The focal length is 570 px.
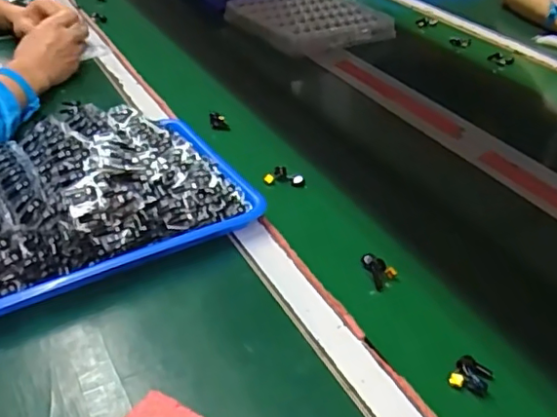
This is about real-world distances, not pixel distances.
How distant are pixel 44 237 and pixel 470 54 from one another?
0.851 meters

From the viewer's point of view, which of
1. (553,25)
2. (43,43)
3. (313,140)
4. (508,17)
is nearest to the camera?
(43,43)

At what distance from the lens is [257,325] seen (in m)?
0.503

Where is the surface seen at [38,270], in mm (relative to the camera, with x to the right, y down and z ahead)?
(-218, 56, 531)

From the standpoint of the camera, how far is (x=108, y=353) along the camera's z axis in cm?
48.3

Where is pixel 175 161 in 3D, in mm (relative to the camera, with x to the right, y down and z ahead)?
(-106, -49, 592)

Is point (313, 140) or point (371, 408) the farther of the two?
point (313, 140)

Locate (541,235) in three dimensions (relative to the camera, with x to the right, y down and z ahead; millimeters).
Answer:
(653, 66, 1401)

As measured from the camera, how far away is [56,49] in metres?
0.860

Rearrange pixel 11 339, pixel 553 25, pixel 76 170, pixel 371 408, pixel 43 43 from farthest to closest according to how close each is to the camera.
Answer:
pixel 553 25 → pixel 43 43 → pixel 76 170 → pixel 11 339 → pixel 371 408

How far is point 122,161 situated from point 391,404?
323 millimetres

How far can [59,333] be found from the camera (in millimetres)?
507

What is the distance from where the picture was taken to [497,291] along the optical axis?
56.86 inches

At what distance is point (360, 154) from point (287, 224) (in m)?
1.023

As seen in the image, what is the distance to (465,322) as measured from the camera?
0.514 meters

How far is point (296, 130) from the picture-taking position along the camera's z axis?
5.639 ft

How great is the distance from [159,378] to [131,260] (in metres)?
0.128

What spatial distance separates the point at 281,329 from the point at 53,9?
68.8cm

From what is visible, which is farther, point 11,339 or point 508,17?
point 508,17

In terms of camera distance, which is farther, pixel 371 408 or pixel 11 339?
pixel 11 339

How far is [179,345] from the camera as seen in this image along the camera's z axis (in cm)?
48.9

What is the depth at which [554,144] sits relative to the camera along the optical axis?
1.287 meters

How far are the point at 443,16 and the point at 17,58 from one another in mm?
852
